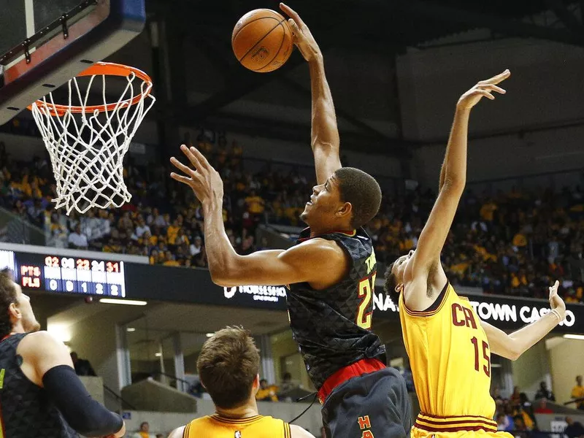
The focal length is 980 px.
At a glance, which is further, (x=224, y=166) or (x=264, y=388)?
(x=224, y=166)

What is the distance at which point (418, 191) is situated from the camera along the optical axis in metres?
25.1

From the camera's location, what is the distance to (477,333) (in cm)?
478

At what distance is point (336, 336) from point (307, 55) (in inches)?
62.6

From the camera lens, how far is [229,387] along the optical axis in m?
3.39

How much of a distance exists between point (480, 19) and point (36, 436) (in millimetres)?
20484

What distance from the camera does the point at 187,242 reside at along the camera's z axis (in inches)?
666

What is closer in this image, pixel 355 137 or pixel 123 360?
pixel 123 360

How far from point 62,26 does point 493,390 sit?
16520mm

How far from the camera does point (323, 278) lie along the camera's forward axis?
150 inches

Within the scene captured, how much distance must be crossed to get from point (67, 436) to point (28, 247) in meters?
10.2

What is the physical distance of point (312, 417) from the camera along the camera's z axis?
17.4m

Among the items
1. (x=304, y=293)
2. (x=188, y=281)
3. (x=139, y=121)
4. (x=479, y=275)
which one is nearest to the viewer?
(x=304, y=293)

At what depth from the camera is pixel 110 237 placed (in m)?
14.8

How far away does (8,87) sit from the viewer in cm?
520

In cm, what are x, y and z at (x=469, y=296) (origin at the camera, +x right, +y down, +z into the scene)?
(318, 138, 1755)

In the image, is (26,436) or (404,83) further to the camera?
(404,83)

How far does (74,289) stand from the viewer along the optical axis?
1348 centimetres

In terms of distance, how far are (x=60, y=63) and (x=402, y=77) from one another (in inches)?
878

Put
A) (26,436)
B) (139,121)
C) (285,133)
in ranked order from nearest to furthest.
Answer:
(26,436) → (139,121) → (285,133)

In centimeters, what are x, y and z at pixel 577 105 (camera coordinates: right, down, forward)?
(744, -296, 2561)

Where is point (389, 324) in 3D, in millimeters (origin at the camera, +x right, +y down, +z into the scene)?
(1928, 2087, 19406)

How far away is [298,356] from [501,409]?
4221 mm
